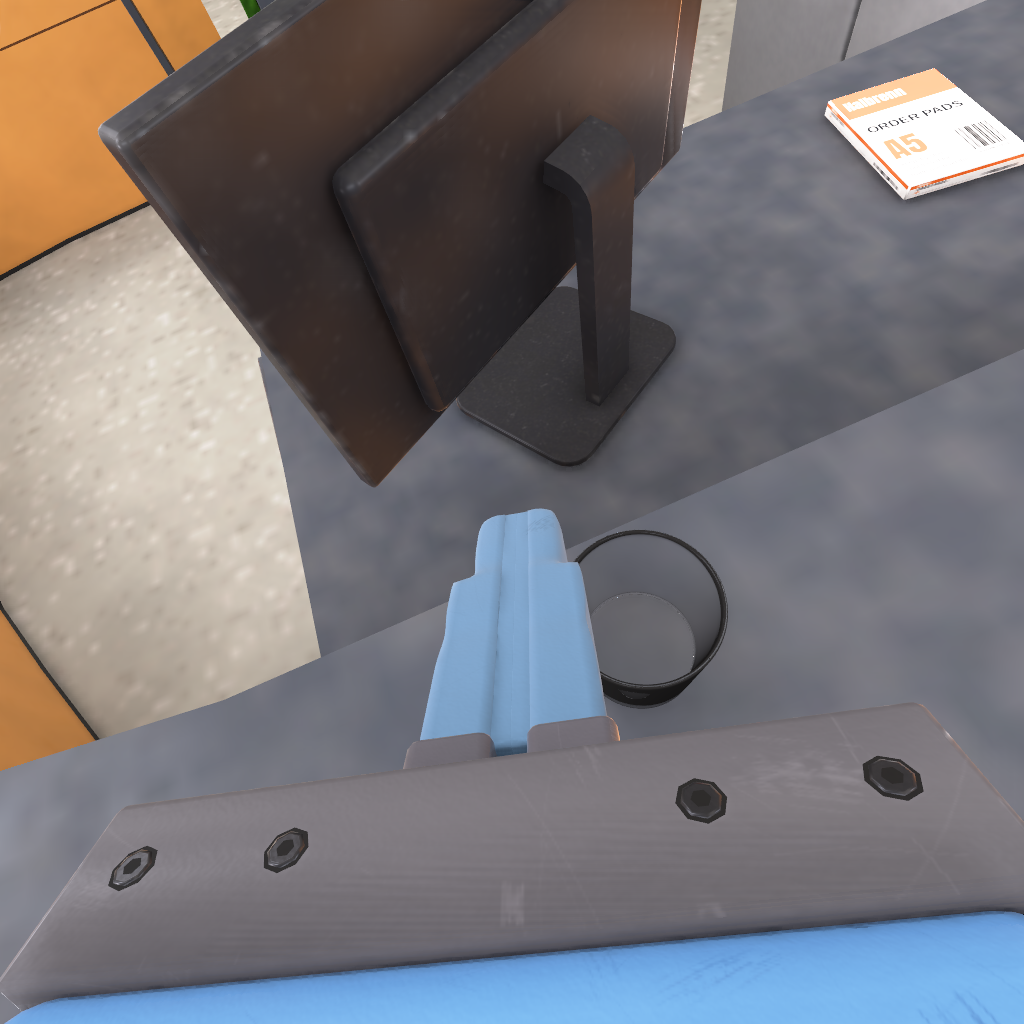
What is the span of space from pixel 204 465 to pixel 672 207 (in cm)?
173.0

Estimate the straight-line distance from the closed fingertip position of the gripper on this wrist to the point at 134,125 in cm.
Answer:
25.4

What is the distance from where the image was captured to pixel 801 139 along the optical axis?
0.800 m

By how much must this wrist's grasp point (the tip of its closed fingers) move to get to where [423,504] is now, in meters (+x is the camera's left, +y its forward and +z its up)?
(0.103, 0.480, 0.021)

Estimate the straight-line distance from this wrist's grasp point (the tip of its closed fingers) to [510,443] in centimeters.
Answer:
50.5

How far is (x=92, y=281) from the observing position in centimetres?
255.7

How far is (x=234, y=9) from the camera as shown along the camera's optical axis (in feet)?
12.161

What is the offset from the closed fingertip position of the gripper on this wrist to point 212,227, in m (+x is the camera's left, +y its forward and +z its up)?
(0.154, 0.130, 0.154)

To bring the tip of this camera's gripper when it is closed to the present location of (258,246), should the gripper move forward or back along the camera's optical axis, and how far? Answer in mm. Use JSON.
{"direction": "forward", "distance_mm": 155}

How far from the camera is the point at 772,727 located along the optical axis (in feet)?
0.201

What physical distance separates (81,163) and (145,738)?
321.9 centimetres

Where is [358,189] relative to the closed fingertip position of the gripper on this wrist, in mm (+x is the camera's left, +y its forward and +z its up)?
(89, 163, 192)

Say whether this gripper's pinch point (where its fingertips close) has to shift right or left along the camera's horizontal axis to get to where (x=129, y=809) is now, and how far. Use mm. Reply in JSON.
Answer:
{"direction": "left", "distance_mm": 51}

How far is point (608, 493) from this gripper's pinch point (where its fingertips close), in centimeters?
45.7

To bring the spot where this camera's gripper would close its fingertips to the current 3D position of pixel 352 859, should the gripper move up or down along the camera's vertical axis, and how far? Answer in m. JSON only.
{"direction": "down", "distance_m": 0.023}

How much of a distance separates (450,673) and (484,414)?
58.4 cm

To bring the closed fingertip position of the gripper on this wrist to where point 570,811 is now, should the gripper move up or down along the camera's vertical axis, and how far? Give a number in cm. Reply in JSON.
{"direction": "down", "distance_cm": 1.8}

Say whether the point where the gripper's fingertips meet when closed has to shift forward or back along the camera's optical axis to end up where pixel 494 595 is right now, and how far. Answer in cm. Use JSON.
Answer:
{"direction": "back", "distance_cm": 4.1}

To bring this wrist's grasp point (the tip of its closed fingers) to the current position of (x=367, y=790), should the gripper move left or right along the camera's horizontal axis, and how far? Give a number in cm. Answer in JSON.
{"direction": "left", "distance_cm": 2.1}

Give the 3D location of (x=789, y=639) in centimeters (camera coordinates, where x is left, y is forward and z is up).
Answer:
(-16.7, 34.1, -7.7)
